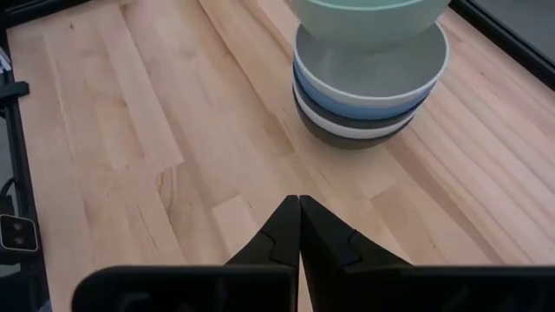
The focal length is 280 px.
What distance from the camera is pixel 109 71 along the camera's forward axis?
1.499 ft

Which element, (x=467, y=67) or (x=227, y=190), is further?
(x=467, y=67)

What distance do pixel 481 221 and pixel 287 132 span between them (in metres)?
0.266

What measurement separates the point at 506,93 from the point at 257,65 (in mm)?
380

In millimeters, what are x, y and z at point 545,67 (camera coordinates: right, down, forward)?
(401, -136, 415)

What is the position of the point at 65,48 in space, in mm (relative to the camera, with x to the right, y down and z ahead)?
(-363, -190, 482)

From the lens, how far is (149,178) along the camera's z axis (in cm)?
37.3

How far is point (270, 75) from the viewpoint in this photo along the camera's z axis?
442 mm

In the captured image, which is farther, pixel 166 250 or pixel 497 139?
pixel 497 139

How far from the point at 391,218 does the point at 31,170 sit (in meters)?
0.483

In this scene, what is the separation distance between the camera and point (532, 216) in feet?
1.111

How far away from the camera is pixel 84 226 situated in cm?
34.9

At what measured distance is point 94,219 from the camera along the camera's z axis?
35.2 cm

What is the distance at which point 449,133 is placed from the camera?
39.0 cm

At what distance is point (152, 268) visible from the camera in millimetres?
35

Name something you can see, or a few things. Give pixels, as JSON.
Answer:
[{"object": "nested rims", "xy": [368, 82]}]

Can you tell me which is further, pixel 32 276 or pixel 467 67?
pixel 467 67

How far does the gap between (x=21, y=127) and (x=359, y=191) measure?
0.497m
